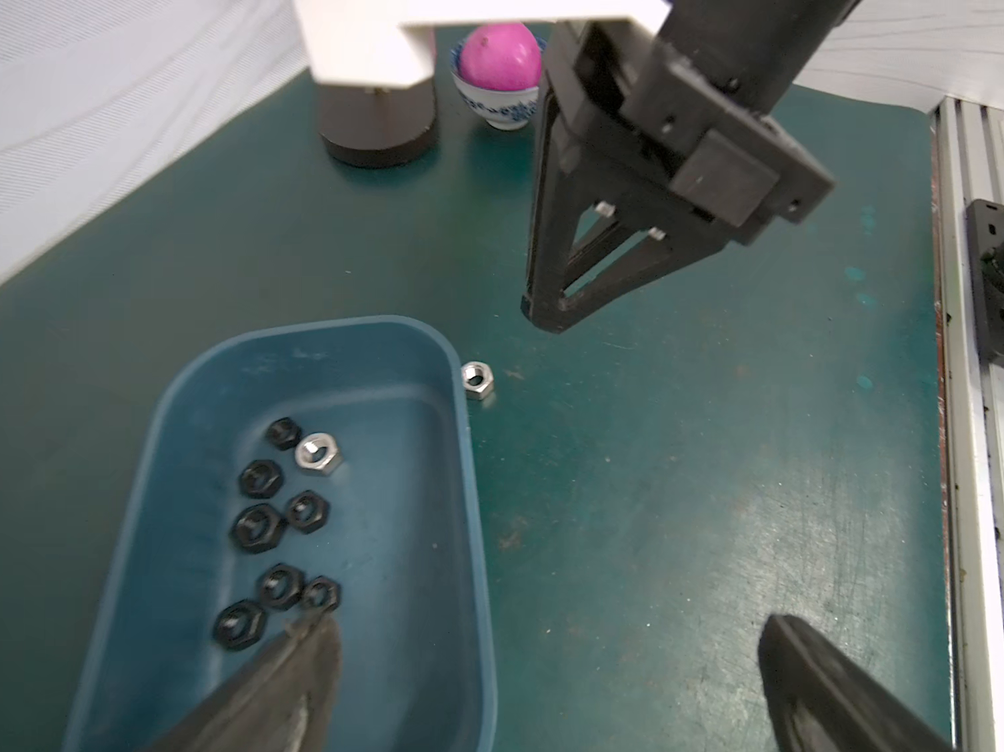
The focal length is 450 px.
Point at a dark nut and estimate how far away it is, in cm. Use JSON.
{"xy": [257, 531], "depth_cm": 26.7}
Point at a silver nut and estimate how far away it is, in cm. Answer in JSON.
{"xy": [319, 459], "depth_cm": 29.1}
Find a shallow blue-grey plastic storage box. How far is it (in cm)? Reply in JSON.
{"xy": [364, 378], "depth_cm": 30.5}
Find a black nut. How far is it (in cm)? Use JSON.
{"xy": [239, 623], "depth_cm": 24.3}
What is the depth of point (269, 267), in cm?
36.9
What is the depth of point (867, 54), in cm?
53.6
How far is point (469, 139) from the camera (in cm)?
46.8
